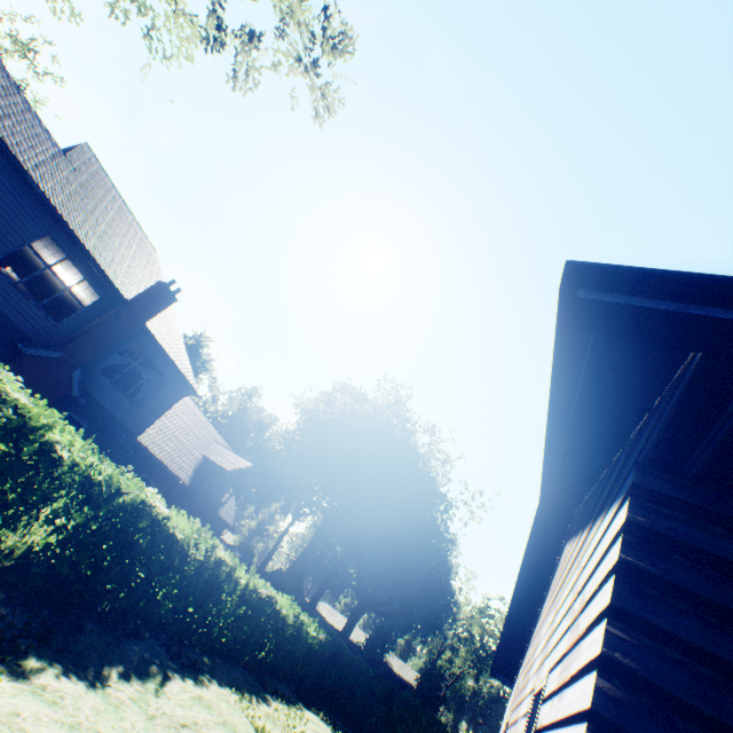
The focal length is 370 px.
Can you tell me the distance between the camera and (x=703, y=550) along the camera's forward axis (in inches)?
75.9

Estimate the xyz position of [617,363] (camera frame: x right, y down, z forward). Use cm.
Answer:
(145, -2, 211)

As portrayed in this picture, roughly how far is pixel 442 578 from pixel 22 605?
58.4 meters

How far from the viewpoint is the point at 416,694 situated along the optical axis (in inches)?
1766

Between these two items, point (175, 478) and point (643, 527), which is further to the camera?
point (175, 478)

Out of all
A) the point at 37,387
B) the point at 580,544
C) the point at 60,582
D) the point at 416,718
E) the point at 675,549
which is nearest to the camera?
the point at 675,549

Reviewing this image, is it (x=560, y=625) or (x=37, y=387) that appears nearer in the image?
(x=560, y=625)

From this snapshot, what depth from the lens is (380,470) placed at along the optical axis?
148 feet

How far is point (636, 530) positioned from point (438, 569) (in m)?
58.3

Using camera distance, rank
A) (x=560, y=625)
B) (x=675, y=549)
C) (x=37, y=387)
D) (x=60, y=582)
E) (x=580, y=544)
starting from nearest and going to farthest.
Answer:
(x=675, y=549)
(x=560, y=625)
(x=580, y=544)
(x=60, y=582)
(x=37, y=387)

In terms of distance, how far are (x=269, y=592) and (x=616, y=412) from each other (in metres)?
14.1

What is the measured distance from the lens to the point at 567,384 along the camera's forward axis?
7.64 ft

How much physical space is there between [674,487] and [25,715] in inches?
282

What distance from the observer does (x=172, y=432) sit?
21.0 m

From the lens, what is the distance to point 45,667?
5445 millimetres

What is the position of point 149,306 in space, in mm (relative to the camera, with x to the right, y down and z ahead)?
(-9531, -2640, 16094)

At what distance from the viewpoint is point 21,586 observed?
661cm

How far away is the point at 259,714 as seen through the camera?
1005 cm

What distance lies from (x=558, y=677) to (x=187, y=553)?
9.92 meters

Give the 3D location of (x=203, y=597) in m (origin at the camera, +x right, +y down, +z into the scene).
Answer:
(-4.72, 6.68, 10.61)

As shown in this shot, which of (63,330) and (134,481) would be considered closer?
(134,481)

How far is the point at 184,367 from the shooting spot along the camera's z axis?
19.1 m

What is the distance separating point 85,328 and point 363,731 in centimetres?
2240
